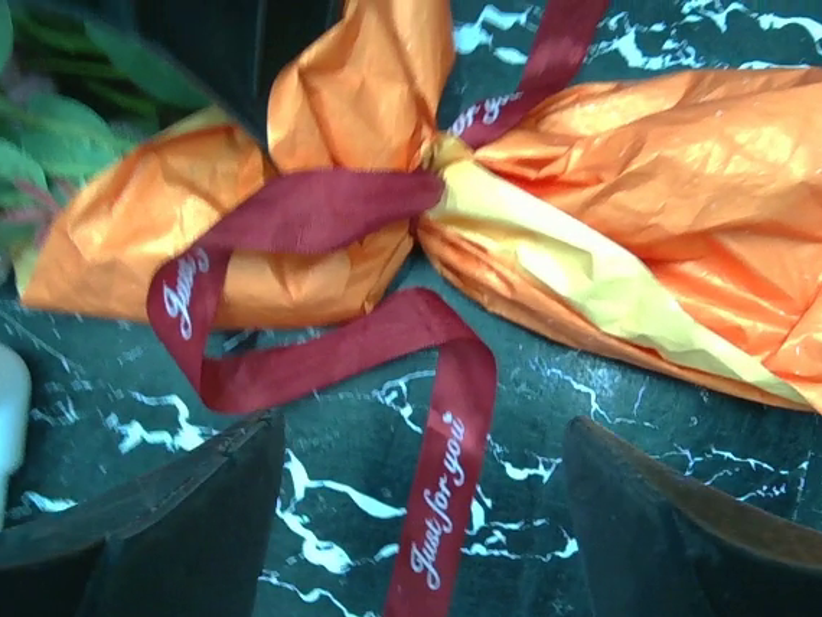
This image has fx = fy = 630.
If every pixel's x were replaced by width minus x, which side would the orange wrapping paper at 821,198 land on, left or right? Left
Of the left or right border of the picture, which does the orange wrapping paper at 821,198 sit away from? Left
